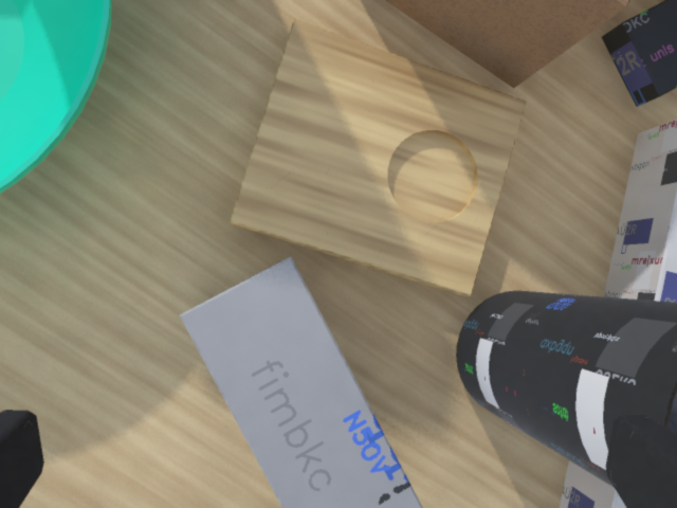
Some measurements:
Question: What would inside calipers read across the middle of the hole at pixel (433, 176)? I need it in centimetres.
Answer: 3.7

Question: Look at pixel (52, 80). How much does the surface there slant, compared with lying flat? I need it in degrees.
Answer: 37

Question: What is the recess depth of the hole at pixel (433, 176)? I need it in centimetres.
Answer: 0.4

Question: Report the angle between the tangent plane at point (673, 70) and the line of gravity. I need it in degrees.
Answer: 90

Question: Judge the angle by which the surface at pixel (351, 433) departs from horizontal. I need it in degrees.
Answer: 0

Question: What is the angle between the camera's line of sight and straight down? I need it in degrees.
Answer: 8

